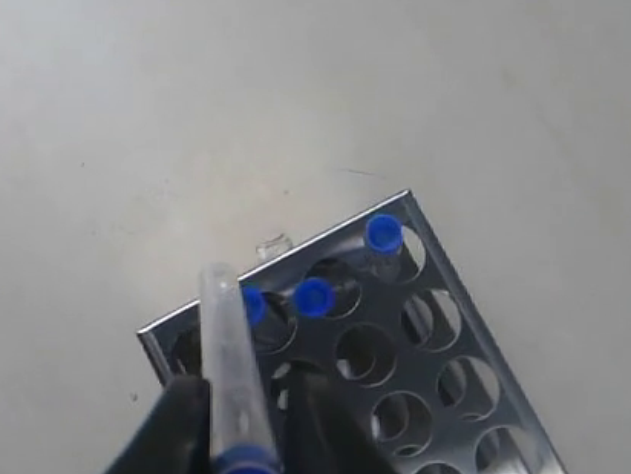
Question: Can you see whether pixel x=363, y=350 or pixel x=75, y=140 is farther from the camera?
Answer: Pixel x=75, y=140.

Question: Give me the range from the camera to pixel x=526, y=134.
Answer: Around 37.4 cm.

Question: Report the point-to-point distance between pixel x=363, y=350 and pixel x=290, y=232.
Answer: Around 10.1 cm.

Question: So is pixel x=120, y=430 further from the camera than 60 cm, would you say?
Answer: No.

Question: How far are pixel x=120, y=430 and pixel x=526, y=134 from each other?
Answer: Around 23.5 cm.

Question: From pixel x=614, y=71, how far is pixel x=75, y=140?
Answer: Around 26.3 cm.

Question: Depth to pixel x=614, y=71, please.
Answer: Around 38.4 cm.

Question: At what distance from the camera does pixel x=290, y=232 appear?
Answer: Around 35.4 cm.

